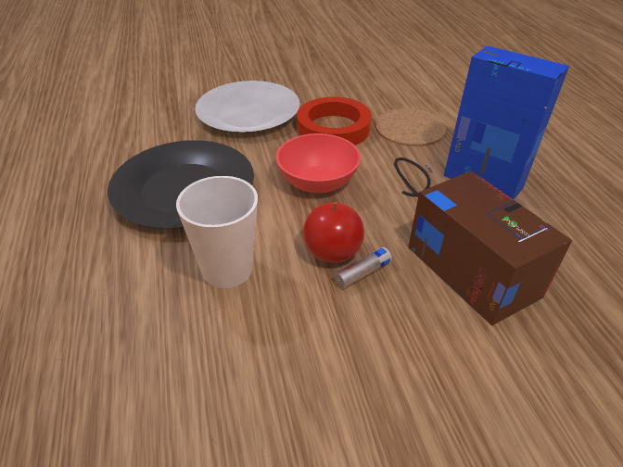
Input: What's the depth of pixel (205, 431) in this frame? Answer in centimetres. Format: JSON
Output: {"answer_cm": 40.4}
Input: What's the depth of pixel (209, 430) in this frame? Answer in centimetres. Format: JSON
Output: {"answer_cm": 40.5}
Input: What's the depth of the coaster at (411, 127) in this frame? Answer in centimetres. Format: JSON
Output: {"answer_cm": 74.9}
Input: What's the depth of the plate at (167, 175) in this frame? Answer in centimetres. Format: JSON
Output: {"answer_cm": 65.6}
